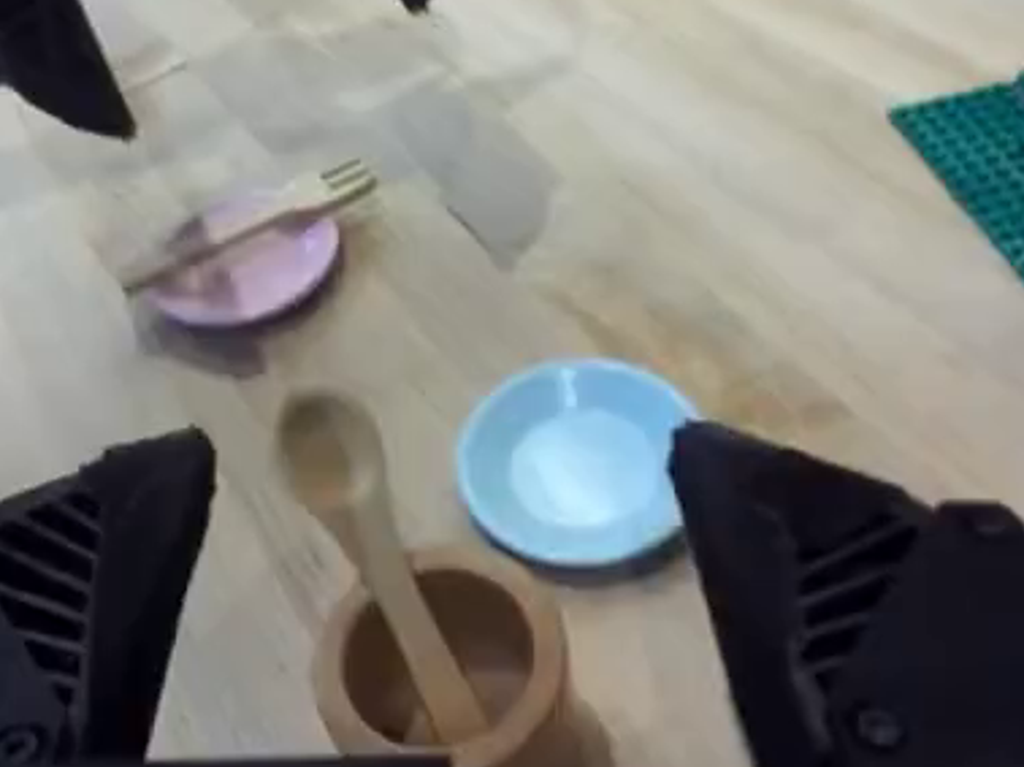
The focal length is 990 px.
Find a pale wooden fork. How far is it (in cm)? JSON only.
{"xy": [331, 188], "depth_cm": 41.5}
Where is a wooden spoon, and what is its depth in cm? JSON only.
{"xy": [331, 445], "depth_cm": 23.0}
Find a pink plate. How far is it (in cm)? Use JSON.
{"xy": [228, 294], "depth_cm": 39.7}
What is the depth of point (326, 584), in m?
0.307
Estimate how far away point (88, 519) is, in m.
0.157
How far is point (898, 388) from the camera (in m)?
0.320
